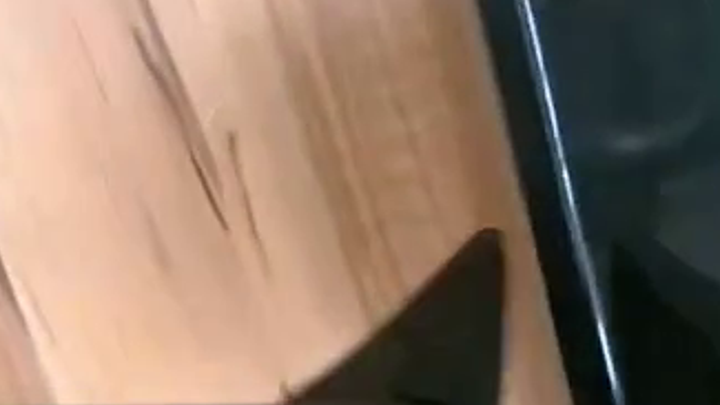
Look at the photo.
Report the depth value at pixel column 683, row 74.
12.8 cm.
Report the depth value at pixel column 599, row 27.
12.7 cm.
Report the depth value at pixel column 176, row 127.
13.7 cm.
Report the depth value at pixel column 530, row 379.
14.2 cm.
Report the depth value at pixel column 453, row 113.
13.5 cm.
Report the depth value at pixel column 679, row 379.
7.2 cm.
